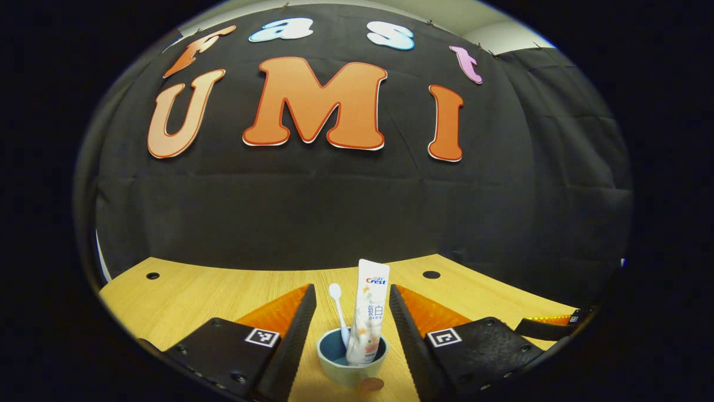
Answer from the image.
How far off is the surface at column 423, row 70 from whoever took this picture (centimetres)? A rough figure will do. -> 51cm
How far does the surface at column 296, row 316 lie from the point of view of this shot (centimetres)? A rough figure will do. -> 9cm
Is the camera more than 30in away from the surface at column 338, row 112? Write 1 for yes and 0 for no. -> 0
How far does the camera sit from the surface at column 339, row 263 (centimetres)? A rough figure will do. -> 56cm
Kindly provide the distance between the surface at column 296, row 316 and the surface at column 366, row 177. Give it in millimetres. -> 471mm
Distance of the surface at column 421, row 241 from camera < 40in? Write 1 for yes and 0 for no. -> 1
